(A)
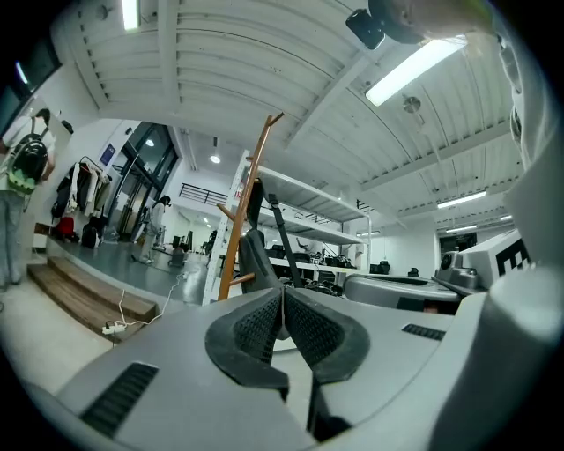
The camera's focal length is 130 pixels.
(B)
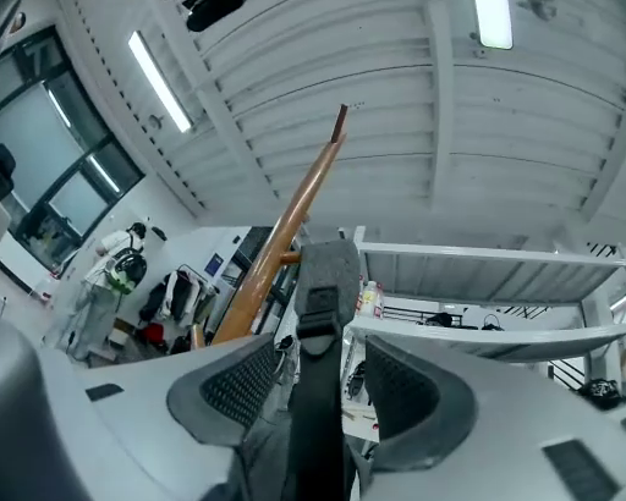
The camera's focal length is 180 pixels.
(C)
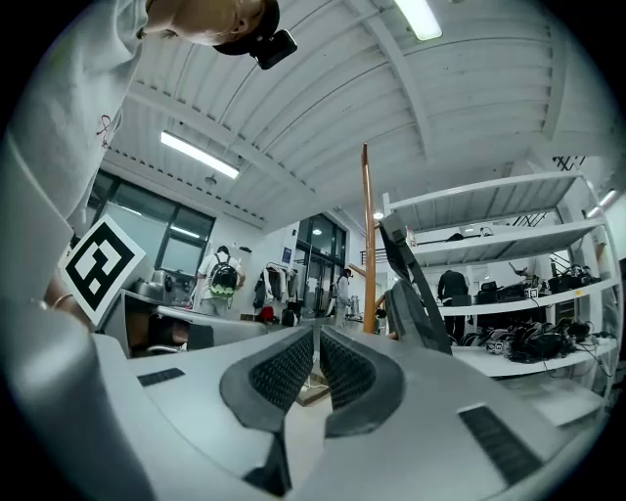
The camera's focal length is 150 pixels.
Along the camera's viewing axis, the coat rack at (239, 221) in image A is 0.44 metres out.
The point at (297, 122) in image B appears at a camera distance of 1.53 metres.
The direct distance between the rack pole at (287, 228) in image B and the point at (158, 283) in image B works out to 3.59 metres.
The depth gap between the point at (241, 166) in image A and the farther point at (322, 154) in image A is 1.03 metres.
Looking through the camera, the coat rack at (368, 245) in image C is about 0.49 metres away.
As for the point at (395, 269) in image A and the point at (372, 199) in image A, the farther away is the point at (395, 269) in image A.
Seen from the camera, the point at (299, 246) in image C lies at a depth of 5.10 metres.
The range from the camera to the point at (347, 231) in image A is 2.33 metres.
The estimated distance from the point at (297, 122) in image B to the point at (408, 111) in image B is 0.98 metres.
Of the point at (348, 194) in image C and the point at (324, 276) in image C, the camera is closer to the point at (348, 194) in image C.
